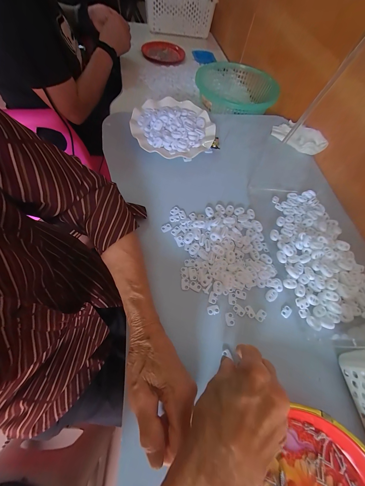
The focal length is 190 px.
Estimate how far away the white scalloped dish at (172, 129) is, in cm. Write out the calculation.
Edge pixels: (129, 128), (215, 128)
Actual span ≈ 19.2 cm
Span in pixels = 215 − 129 = 86 px
Distance = focal length × actual span ÷ span in pixels = 190 × 19.2 ÷ 86 = 42.4 cm
